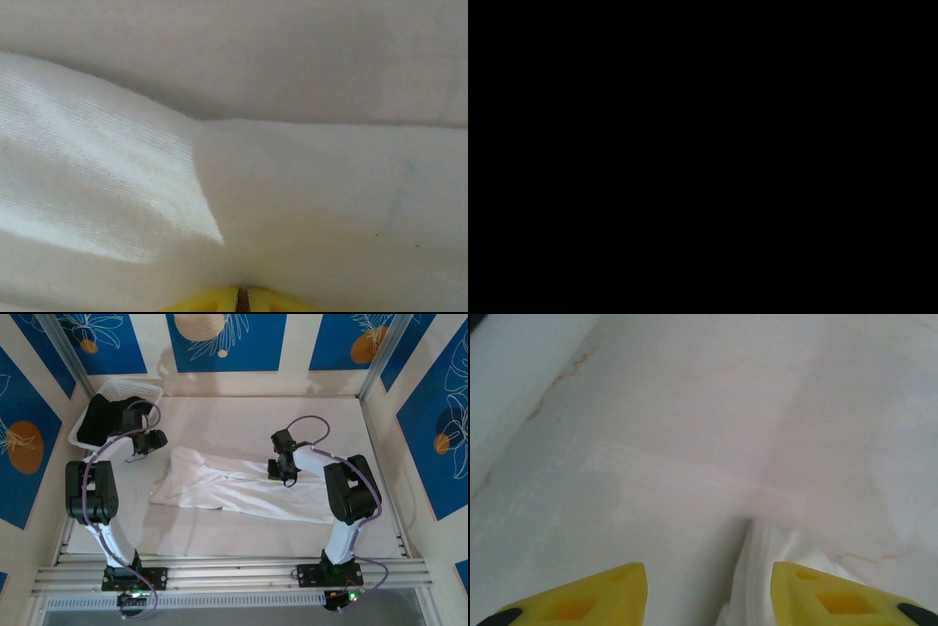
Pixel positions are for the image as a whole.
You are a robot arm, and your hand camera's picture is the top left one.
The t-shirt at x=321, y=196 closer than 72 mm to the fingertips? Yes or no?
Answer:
Yes.
